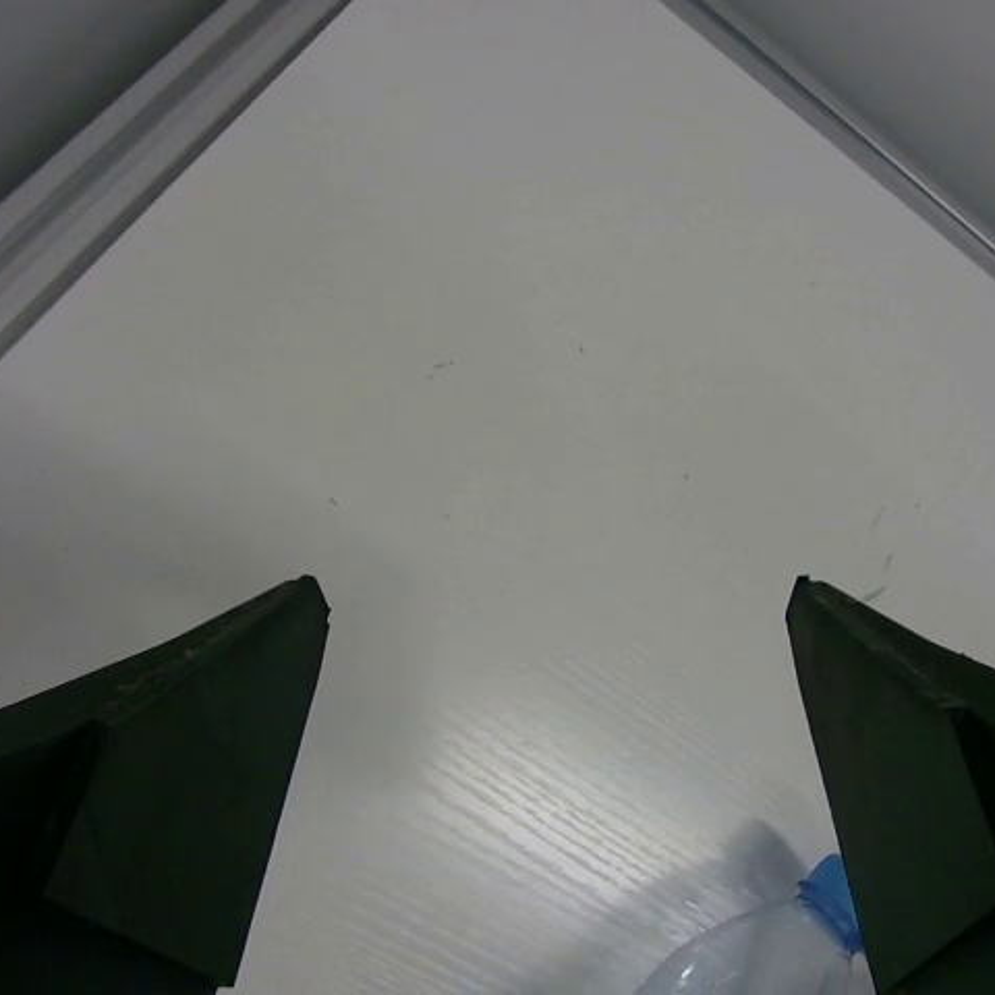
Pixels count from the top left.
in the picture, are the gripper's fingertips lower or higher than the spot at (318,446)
lower
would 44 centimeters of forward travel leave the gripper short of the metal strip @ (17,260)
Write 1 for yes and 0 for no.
0
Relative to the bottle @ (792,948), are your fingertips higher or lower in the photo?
higher
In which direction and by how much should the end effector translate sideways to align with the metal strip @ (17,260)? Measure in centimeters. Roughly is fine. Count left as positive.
21
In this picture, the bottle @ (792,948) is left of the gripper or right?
right
